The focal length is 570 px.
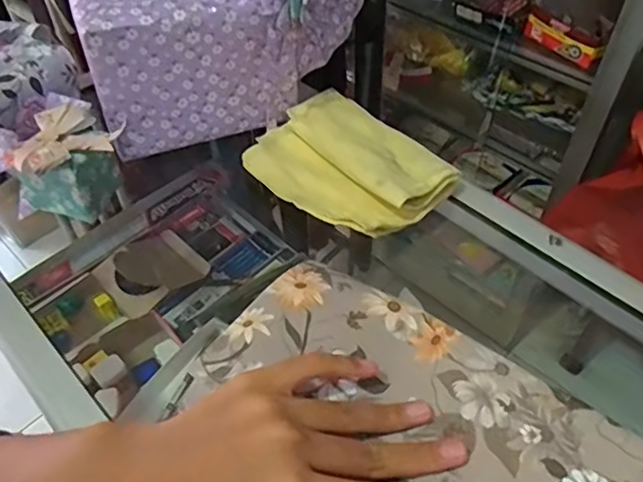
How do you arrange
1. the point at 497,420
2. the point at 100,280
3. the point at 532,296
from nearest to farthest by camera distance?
1. the point at 497,420
2. the point at 100,280
3. the point at 532,296

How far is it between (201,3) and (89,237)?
1.265ft

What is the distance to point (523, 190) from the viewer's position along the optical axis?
1431 mm

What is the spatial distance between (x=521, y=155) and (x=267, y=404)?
136.4cm

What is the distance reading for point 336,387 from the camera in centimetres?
28.4

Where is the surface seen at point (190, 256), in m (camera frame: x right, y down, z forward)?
(-0.167, 0.020, 0.720)

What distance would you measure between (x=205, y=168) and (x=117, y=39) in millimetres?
379

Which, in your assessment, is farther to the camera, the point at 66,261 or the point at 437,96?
the point at 437,96

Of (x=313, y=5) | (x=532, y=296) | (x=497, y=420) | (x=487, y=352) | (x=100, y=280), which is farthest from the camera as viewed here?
(x=532, y=296)

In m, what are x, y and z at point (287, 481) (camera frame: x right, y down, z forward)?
(-0.013, 0.093, 0.219)

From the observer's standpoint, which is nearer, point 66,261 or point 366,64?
point 66,261

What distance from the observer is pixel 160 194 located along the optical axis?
777 mm

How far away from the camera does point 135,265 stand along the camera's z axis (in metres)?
0.679

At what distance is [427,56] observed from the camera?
56.80 inches

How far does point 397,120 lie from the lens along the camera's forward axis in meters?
1.698

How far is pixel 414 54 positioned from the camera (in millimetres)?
1450

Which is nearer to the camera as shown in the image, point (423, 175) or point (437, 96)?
point (423, 175)

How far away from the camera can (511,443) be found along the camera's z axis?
0.881 ft

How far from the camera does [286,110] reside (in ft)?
1.792

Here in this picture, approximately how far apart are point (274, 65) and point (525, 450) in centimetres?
38.0

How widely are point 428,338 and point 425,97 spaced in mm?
1343

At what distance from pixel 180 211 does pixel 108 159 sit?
289mm

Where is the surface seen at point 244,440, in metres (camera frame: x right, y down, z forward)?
(-0.031, 0.082, 0.232)
